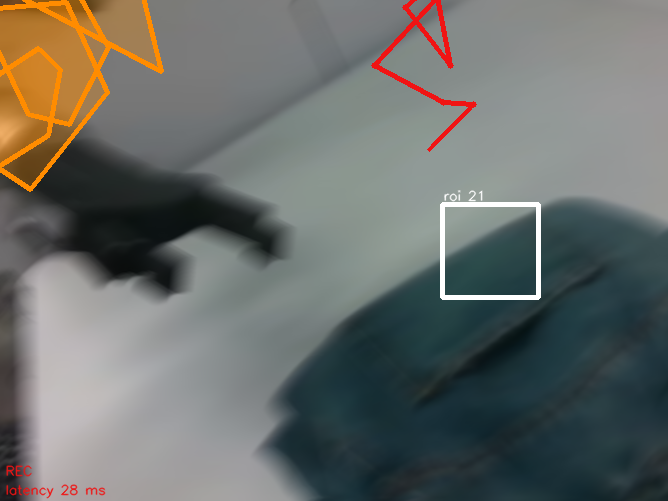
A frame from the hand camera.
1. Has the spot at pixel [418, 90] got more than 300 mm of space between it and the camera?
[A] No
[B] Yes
[B] Yes
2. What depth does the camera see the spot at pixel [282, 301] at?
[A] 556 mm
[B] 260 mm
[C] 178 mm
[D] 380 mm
[A] 556 mm
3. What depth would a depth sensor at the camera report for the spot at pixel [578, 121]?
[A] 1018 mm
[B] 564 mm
[B] 564 mm
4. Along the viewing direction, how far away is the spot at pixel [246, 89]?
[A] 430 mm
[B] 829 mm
[B] 829 mm
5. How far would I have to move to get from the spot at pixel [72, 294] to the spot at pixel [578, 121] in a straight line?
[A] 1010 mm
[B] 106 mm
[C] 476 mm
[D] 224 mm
[C] 476 mm
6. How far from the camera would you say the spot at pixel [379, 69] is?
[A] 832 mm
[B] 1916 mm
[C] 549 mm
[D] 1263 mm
[A] 832 mm
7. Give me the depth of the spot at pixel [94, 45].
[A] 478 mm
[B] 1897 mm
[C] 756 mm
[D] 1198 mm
[C] 756 mm
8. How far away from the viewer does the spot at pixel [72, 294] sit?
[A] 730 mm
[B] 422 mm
[A] 730 mm
